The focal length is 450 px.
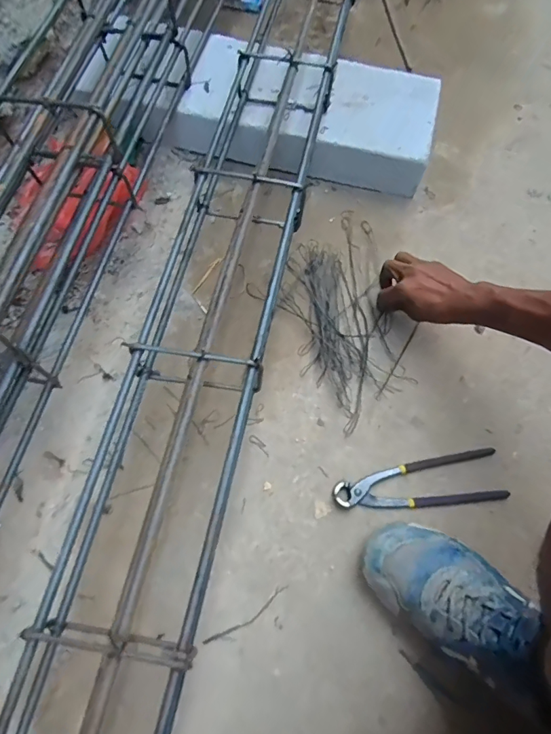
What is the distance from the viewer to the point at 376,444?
0.584m

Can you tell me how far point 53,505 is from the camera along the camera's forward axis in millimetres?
547

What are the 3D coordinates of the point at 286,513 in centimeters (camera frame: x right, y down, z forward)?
(1.3, 17.9, 54.6)

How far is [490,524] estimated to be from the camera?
1.799 ft

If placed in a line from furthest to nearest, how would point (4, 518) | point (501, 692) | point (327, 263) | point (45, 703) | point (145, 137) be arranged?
point (145, 137)
point (327, 263)
point (4, 518)
point (45, 703)
point (501, 692)

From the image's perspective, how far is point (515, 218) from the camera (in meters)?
0.723

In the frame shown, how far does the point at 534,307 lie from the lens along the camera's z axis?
0.463 m

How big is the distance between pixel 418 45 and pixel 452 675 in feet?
3.461

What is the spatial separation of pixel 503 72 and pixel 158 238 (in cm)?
70.2

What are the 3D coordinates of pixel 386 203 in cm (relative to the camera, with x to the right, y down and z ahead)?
(18.2, -26.9, 73.3)

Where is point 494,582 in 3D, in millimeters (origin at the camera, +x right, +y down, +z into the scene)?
(231, 228, 473)

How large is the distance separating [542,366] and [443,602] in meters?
0.362

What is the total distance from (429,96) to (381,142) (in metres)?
0.139

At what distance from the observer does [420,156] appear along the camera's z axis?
0.671 m

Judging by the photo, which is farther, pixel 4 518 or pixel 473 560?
pixel 4 518

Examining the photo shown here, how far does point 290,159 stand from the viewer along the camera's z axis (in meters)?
0.697

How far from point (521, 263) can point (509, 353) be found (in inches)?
6.56

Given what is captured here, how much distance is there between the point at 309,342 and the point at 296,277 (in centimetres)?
10.3

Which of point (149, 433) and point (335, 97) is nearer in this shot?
point (149, 433)

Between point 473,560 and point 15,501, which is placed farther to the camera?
point 15,501

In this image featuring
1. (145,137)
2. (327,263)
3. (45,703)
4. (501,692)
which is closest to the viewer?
(501,692)

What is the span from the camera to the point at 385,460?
22.66 inches

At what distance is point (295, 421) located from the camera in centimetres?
59.1
